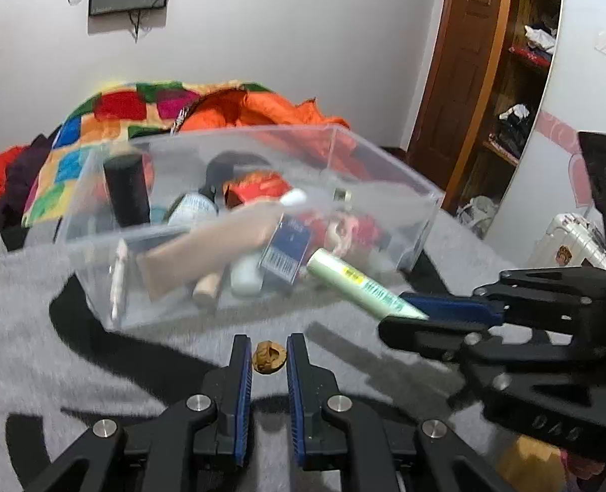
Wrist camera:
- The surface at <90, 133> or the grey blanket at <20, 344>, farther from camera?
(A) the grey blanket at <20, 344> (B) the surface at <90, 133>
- (B) the surface at <90, 133>
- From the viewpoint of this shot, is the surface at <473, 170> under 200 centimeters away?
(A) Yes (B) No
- (A) Yes
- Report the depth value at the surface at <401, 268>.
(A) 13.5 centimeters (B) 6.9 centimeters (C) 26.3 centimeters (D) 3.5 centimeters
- (C) 26.3 centimeters
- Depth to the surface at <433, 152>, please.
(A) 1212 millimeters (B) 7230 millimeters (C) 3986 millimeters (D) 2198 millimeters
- (D) 2198 millimeters
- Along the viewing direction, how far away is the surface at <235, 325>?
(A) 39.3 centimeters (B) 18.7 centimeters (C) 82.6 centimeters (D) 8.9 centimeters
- (B) 18.7 centimeters
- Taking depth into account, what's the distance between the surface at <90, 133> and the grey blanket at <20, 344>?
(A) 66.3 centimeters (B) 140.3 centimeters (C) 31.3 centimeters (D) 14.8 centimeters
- (A) 66.3 centimeters
